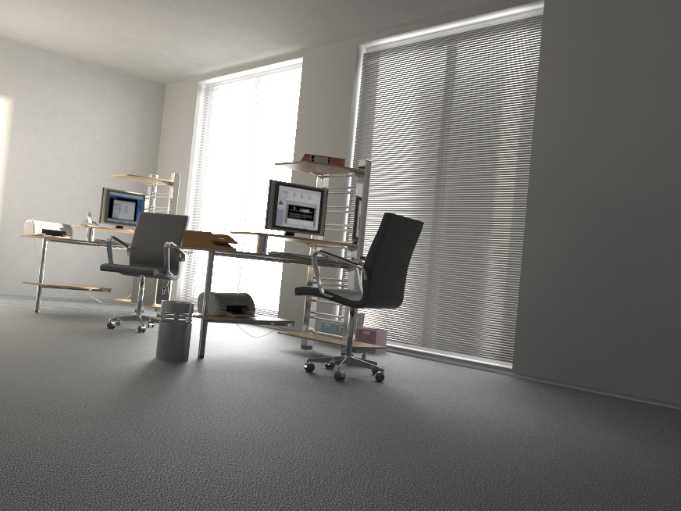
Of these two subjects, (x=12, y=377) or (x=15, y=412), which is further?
(x=12, y=377)

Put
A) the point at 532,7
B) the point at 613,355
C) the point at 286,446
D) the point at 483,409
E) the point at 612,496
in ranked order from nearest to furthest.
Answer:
the point at 612,496
the point at 286,446
the point at 483,409
the point at 613,355
the point at 532,7

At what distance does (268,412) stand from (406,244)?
1.74 metres

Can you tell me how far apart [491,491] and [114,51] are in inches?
288

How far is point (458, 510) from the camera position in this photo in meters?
2.02

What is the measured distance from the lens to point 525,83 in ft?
18.3

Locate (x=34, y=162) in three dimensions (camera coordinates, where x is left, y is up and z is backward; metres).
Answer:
(3.66, 1.11, -8.17)

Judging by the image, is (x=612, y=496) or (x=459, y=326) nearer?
(x=612, y=496)

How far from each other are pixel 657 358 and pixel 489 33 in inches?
115

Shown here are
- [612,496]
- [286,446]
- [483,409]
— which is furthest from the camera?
[483,409]

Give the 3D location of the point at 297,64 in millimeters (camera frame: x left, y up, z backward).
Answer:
(474, 2123, -7671)

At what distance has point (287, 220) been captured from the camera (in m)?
5.29

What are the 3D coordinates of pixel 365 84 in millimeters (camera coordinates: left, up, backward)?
(-241, 1681, -6819)

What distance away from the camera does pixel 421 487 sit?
221cm

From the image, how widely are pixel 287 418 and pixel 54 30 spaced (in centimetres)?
614

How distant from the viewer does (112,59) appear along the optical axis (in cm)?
838

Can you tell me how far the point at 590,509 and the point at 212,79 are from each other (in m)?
7.51

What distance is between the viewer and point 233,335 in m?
6.26

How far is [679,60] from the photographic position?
15.4 ft

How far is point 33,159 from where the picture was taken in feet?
26.8

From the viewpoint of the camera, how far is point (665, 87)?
4.74m

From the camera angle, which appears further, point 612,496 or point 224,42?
point 224,42

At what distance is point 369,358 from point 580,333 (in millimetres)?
1609
